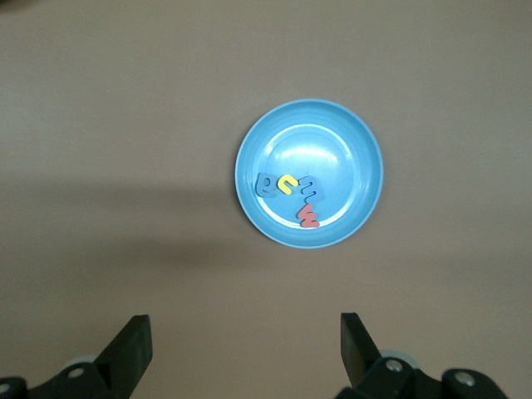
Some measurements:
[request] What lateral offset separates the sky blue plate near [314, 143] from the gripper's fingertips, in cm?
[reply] 7.7 cm right.
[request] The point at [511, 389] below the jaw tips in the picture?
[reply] Yes.
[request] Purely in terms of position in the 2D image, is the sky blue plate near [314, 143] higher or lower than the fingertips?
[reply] Higher.
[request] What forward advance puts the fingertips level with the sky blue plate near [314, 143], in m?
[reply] 0.287 m.
